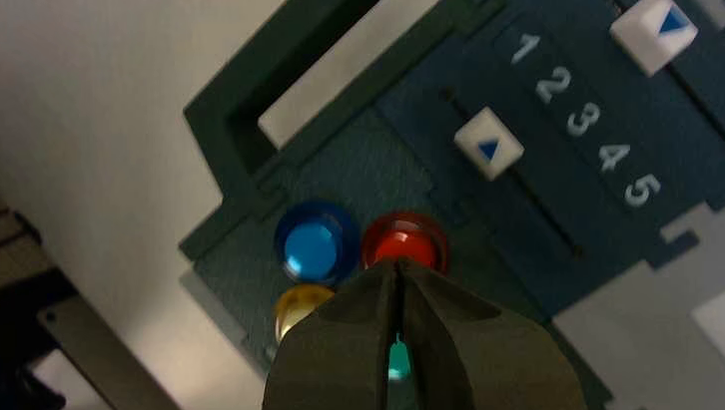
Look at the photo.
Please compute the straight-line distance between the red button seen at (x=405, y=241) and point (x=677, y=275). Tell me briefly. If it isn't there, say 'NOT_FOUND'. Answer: Around 9.0 centimetres, point to point.
